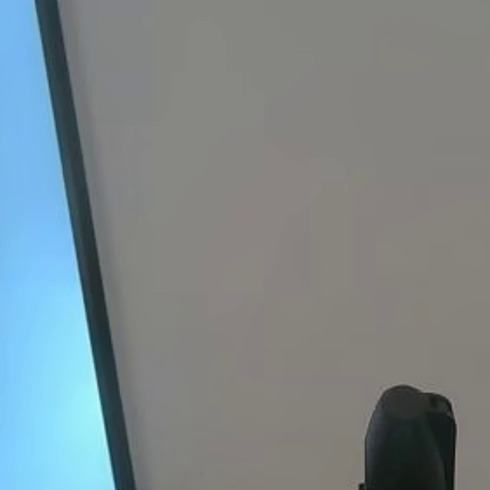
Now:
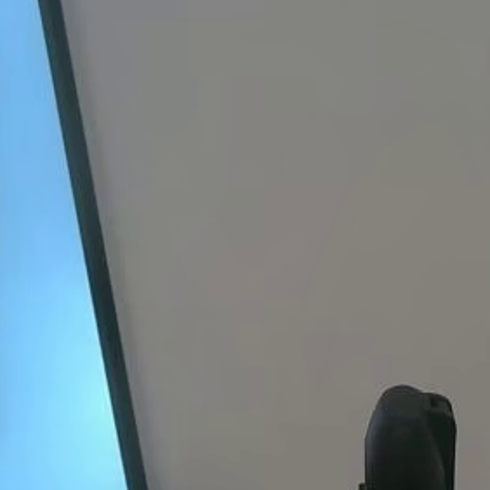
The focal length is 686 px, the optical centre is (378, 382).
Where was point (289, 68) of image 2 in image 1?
[289, 83]
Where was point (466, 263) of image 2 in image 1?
[465, 279]
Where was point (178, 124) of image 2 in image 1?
[176, 135]
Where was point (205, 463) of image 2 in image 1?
[198, 475]
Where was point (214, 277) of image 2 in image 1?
[210, 289]
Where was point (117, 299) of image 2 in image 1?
[111, 309]
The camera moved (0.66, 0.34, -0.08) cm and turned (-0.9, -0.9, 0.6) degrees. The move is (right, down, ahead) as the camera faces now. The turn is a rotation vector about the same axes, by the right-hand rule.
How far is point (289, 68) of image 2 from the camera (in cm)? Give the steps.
In image 1: (289, 83)
Lens distortion: small
With the camera's turn undone = (289, 83) rotated by (0.9, 0.9, -0.6) degrees = (296, 72)
Disparity in x = 296 - 289 = 7 px, too small to triangulate
Estimated depth ~ 56.2 cm
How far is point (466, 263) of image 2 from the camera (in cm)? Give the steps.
In image 1: (465, 279)
Lens distortion: small
With the camera's turn undone = (465, 279) rotated by (0.9, 0.9, -0.6) degrees = (475, 267)
Disparity in x = 475 - 466 = 9 px, too small to triangulate
Estimated depth ~ 50.2 cm
